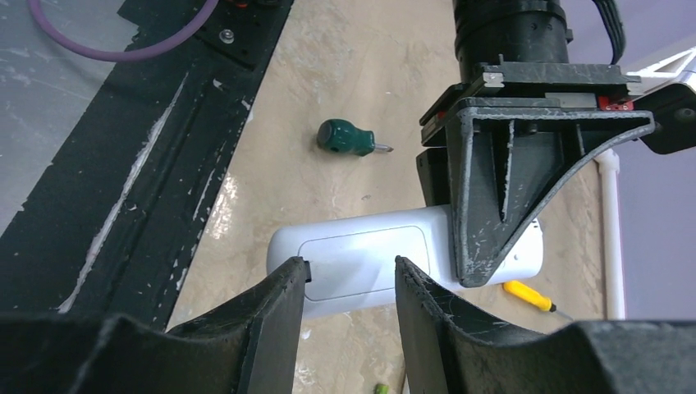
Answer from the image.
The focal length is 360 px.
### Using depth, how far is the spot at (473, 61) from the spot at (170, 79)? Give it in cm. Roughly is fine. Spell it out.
Twenty-five centimetres

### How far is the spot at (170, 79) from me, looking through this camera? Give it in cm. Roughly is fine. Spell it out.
Thirty centimetres

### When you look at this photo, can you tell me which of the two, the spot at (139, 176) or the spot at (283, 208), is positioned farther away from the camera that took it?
The spot at (283, 208)

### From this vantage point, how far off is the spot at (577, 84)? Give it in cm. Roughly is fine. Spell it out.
Seventeen centimetres

